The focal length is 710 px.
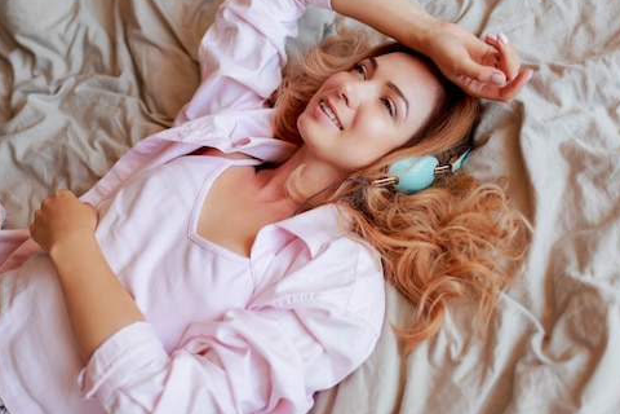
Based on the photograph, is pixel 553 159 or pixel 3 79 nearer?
pixel 553 159

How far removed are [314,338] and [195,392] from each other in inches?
6.4

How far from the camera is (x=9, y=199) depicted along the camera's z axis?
50.1 inches

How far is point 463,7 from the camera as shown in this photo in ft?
4.18

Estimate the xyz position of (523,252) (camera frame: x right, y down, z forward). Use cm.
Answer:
(29, 6, 97)

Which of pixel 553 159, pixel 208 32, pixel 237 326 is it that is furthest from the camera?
pixel 208 32

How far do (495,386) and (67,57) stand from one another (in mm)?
1058

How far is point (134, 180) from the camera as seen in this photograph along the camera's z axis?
1.12 metres

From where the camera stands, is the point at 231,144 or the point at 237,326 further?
the point at 231,144

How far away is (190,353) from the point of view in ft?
2.93

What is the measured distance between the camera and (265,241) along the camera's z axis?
3.31 ft

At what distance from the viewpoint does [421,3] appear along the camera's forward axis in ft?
4.29

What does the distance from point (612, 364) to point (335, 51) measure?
27.6 inches

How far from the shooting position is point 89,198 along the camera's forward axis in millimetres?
1200

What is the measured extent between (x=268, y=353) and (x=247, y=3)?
682mm

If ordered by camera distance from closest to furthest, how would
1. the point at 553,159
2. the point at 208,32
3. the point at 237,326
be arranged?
the point at 237,326 < the point at 553,159 < the point at 208,32

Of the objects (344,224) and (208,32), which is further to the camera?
(208,32)

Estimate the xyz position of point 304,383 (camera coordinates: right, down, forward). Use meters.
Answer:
(-0.01, 0.22, 0.89)

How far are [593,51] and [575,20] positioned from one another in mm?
78

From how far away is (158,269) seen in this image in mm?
1004

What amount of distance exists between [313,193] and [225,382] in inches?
13.9

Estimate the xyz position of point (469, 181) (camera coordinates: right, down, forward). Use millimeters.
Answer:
(237, -38, 1068)

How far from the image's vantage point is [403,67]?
1.10m
